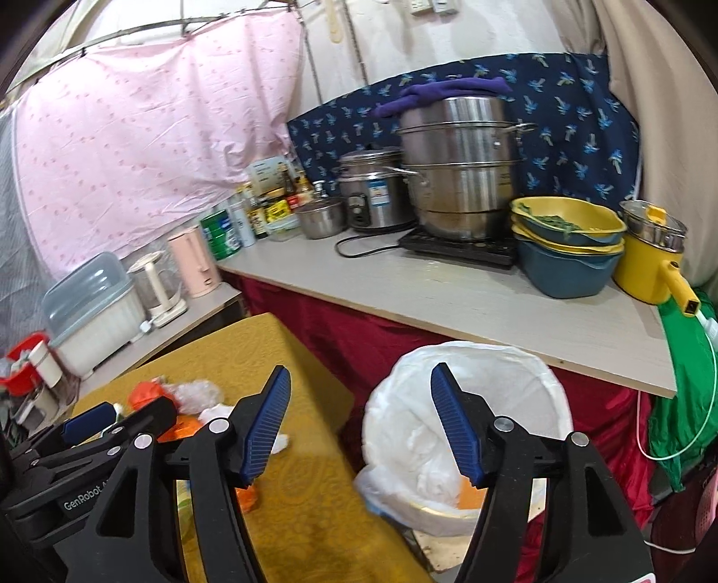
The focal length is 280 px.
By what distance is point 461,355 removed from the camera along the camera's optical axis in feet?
1.252

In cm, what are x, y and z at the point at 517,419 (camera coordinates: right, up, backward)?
(24.3, -18.3, -35.5)

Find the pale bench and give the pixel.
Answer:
[449,296]

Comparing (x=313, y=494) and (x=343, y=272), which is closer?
(x=313, y=494)

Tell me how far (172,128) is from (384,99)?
83.9cm

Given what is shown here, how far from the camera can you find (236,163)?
3.534 ft

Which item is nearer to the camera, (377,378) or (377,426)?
(377,426)

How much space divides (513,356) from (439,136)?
1.359 ft

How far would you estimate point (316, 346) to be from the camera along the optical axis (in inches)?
35.18

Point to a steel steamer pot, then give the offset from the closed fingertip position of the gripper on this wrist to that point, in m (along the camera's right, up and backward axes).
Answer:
(458, 180), offset (0.190, 0.276, -0.358)

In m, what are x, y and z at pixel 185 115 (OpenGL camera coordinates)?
(-0.724, 0.766, -0.778)

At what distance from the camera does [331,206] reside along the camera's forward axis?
34.98 inches

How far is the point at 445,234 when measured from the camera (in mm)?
587

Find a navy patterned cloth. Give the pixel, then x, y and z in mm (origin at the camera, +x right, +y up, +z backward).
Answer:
(561, 121), at (569, 511, -506)

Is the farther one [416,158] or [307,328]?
[307,328]

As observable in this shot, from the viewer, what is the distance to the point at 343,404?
82.9 cm

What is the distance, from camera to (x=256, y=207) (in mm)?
1093

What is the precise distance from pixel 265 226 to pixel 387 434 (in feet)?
3.102

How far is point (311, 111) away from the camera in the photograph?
101.9cm

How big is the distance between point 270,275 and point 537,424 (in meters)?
0.705
